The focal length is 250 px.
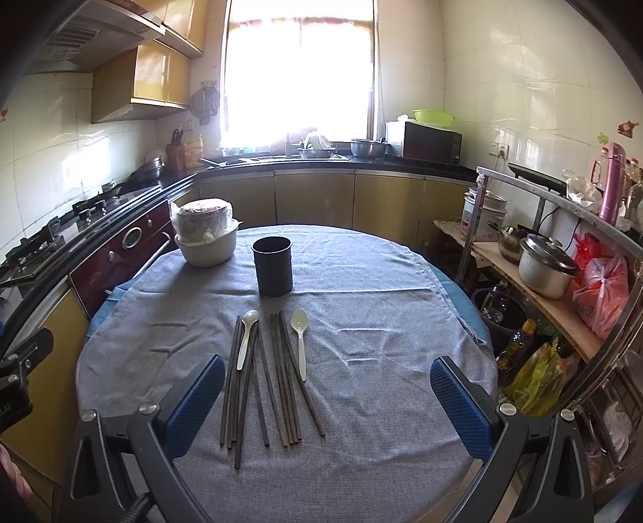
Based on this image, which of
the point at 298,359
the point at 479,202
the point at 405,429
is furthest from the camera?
the point at 479,202

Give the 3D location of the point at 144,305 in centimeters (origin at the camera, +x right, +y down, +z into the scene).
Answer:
(-41.9, 5.2, 45.6)

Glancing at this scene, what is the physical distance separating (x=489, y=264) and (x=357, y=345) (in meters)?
0.645

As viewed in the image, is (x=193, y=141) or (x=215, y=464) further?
(x=193, y=141)

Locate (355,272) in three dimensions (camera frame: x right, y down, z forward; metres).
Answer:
(0.070, -0.025, 0.586)

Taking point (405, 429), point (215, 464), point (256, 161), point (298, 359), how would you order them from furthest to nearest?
point (256, 161) → point (298, 359) → point (405, 429) → point (215, 464)

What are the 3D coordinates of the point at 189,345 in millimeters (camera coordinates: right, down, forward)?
(-240, 109, 376)

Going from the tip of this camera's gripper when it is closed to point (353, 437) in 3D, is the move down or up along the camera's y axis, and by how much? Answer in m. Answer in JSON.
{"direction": "down", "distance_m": 0.155}

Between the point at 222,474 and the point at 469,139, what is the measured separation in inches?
76.46

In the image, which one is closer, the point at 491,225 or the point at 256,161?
the point at 491,225

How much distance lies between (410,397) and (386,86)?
6.432 ft

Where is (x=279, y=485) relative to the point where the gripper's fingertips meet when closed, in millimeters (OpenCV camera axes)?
(-54, 192, 78)

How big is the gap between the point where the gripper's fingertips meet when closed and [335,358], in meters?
0.257

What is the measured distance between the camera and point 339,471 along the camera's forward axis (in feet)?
0.741

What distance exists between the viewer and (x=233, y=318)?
1.450 ft

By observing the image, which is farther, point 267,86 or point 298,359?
point 267,86

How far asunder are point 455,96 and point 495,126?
0.524 metres

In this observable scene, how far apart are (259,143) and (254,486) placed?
1.949 m

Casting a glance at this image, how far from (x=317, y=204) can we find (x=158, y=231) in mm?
818

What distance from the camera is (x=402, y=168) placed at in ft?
4.016

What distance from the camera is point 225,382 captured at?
12.71 inches

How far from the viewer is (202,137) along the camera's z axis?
1423 millimetres

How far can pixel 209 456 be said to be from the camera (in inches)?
8.87

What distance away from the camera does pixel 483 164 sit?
120.0 cm

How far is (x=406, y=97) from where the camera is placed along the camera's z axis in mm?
1409

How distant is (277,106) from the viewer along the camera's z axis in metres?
1.461

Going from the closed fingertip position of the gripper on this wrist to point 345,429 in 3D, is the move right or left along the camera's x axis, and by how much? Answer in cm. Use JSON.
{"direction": "right", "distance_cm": 2.4}
